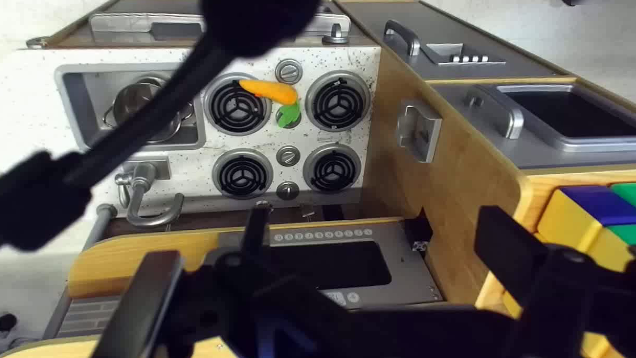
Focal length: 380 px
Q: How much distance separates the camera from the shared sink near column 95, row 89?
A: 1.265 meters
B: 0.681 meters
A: B
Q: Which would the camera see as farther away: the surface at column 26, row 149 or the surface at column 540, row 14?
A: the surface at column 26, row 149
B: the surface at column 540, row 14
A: B
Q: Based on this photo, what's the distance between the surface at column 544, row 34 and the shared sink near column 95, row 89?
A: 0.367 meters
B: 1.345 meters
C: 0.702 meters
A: B
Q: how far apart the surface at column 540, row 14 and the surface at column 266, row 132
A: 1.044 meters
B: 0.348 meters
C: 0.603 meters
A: A
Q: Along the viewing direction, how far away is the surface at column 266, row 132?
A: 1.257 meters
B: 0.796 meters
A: B
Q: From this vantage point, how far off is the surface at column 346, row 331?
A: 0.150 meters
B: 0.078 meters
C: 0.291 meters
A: B
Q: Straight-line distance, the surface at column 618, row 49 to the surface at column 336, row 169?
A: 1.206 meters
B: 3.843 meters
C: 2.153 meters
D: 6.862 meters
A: A
